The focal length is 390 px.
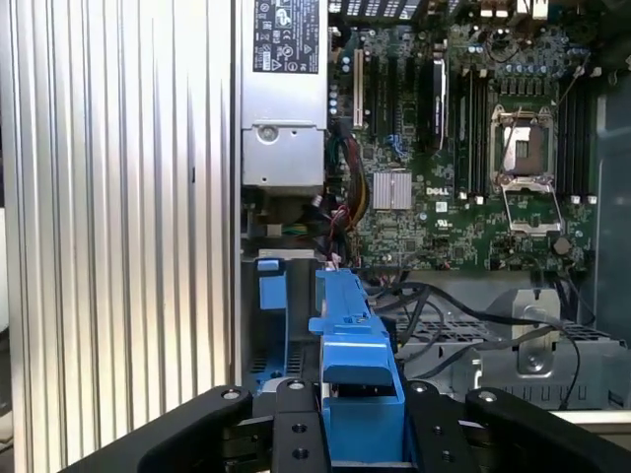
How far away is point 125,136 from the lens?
18.56 inches

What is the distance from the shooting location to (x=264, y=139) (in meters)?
0.31

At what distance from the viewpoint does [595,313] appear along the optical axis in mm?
471

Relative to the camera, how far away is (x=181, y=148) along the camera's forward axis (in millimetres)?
474

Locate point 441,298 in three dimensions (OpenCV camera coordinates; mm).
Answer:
(155, 69, 481)

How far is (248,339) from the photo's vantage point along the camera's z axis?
382 mm

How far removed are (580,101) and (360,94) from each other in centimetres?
26.7

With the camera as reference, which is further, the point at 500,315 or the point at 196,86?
the point at 196,86

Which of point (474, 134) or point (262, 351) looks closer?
point (262, 351)

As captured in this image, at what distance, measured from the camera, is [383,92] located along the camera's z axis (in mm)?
455

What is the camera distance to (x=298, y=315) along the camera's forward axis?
36.7 cm

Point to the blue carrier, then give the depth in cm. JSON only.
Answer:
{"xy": [350, 360], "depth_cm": 11.4}

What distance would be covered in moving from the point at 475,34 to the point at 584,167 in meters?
0.20

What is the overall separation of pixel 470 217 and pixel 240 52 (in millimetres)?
317

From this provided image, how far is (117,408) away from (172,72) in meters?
0.42

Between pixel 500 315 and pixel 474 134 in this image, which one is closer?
pixel 500 315

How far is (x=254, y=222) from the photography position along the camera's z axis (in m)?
0.34

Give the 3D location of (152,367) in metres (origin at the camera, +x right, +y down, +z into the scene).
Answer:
(-0.202, 0.155, 0.481)
